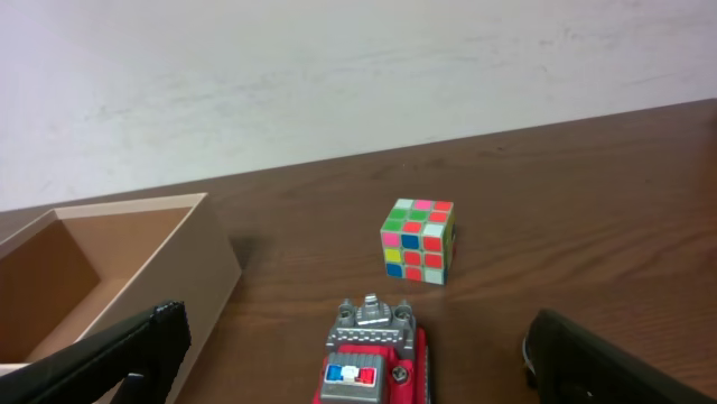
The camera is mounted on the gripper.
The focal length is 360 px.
forward fingertip travel left to the colour cube located at 419,225 ... 210 millimeters
the colour cube located at 419,225 lateral position vs fingertips ... right: 55 millimeters
